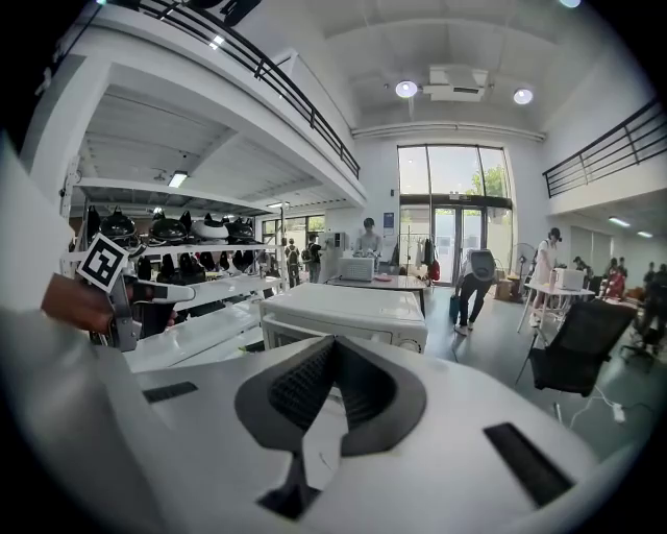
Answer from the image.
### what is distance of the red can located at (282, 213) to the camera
no red can in view

